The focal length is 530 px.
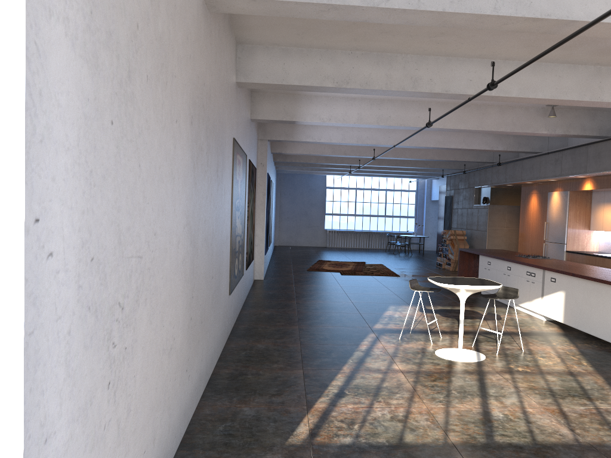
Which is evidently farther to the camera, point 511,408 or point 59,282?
point 511,408

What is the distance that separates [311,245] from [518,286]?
16.8 metres

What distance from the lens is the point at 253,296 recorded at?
10.6 metres

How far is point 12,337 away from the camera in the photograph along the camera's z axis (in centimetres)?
150

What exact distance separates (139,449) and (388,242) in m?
22.0

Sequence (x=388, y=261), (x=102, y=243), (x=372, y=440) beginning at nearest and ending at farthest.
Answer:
(x=102, y=243), (x=372, y=440), (x=388, y=261)

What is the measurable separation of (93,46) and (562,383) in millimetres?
5545

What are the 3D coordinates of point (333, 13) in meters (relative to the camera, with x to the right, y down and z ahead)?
(0.04, -1.96, 4.56)

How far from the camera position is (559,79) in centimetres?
749

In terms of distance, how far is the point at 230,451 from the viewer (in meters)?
3.83

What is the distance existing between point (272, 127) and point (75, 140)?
1137 centimetres

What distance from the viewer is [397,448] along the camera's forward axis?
13.0 feet

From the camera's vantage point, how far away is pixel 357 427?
4.34 metres

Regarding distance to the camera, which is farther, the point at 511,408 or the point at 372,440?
the point at 511,408

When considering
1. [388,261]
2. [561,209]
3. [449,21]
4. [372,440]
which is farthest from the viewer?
[388,261]

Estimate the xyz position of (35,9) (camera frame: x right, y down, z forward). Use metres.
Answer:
(-0.84, -0.66, 1.51)

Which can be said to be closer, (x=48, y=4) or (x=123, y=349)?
(x=48, y=4)

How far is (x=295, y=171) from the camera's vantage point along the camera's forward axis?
24449mm

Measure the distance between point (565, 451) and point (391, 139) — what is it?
10037 mm

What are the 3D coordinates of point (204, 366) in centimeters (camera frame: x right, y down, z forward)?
(-118, 120, 505)

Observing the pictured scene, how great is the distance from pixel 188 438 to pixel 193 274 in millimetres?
1252

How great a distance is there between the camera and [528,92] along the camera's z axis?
7463 millimetres

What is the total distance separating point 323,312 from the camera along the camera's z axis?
9235mm
